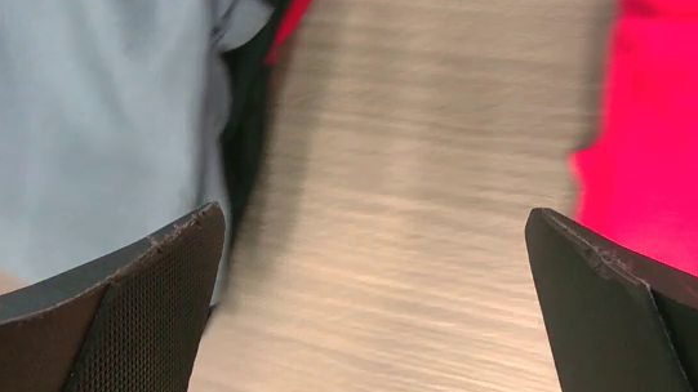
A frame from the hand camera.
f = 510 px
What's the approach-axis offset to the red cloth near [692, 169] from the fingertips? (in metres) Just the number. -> 0.046
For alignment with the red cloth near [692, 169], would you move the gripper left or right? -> right
